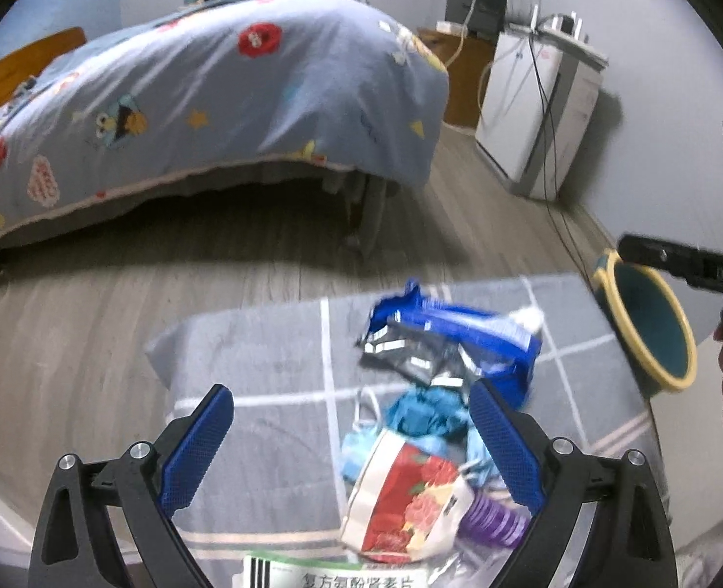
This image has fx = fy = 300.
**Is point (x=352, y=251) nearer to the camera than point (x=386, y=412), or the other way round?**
point (x=386, y=412)

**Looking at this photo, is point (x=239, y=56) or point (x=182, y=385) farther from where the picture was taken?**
point (x=239, y=56)

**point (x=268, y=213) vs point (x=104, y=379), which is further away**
point (x=268, y=213)

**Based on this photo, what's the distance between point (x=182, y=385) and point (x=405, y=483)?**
around 20.5 cm

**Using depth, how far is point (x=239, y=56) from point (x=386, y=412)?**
around 57.8 cm

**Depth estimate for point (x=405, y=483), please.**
around 17.0 cm

